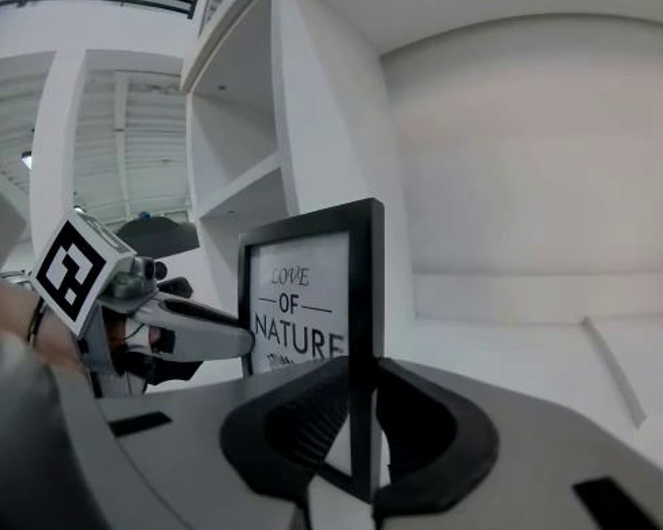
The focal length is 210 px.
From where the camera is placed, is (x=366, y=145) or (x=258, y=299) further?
(x=366, y=145)

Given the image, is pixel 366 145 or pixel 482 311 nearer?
pixel 366 145

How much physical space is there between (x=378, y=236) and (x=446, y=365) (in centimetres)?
21.2

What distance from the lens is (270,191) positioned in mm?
245

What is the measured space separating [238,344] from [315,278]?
0.337 feet

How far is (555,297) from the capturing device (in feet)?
0.637

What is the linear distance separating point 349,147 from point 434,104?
20.9 centimetres

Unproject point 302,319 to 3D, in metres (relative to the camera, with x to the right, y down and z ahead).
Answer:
(-0.020, 0.037, 0.138)

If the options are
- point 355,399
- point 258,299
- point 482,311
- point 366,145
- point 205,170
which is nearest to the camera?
point 355,399

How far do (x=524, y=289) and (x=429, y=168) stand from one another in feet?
0.820

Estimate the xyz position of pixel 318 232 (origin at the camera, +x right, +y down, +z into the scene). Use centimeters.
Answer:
(-0.8, -2.0, 12.6)

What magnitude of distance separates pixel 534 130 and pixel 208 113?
0.556 meters

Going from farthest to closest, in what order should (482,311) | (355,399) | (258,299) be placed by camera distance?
1. (482,311)
2. (258,299)
3. (355,399)

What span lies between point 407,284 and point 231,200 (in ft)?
0.953

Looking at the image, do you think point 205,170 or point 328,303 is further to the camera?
point 205,170

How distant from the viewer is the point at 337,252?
0.122m

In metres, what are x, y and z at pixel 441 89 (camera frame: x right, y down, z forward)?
(0.170, -0.294, 0.245)

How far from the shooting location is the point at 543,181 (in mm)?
187

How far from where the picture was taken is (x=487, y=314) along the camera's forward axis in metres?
0.270

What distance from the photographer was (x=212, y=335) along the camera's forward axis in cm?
15.9

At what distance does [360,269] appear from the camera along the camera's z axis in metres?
0.111

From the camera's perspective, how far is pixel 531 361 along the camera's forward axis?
16.6cm

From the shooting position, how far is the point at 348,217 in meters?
0.115
